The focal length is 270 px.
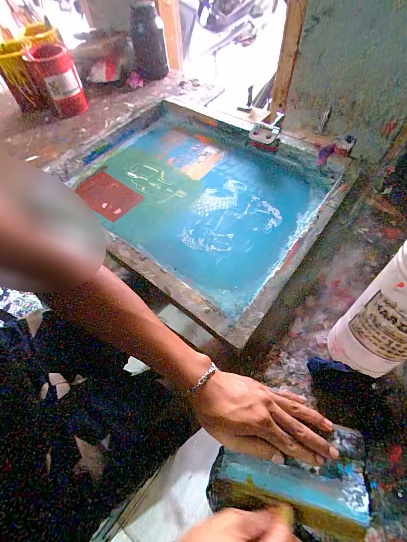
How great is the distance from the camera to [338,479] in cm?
29.1

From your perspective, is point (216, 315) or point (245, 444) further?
point (216, 315)

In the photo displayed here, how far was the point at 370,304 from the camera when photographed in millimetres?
277

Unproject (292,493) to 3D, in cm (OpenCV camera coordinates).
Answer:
(9.6, 23.9, 28.6)

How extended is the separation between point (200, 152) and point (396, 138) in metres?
0.48

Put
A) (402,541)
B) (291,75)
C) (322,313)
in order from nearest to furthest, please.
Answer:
(402,541) < (322,313) < (291,75)

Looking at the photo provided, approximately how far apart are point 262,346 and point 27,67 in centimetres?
86.1

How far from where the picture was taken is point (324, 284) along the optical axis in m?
0.45

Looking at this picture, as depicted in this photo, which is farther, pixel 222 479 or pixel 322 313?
pixel 322 313

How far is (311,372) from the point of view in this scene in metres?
0.37

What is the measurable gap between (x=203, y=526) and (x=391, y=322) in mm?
264

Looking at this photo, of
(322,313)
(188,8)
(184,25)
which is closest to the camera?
(322,313)

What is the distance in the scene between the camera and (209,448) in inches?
35.30

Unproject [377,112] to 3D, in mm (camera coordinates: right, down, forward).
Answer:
(416, -381, 638)

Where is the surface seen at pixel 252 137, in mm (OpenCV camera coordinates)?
(110, -298, 592)

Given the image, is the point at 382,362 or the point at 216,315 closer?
the point at 382,362

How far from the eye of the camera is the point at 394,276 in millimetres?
244

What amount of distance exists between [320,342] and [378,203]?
0.32m

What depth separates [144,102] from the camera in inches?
28.92

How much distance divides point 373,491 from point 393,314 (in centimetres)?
21.8

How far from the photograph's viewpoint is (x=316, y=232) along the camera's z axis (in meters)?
0.45

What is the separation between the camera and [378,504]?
0.980 ft

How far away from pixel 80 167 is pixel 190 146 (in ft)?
0.86
